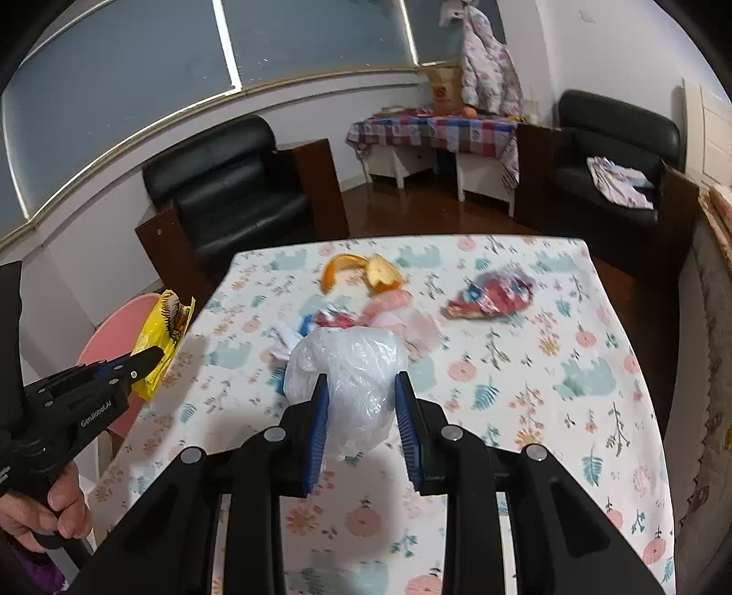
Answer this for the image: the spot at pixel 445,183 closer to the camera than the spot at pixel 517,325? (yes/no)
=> no
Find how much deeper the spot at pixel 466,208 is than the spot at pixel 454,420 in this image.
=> about 131.1 cm
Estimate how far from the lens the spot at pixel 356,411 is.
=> about 11.5 cm
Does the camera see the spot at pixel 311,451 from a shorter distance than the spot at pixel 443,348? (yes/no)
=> yes
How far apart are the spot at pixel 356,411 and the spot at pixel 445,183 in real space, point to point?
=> about 208.3 cm
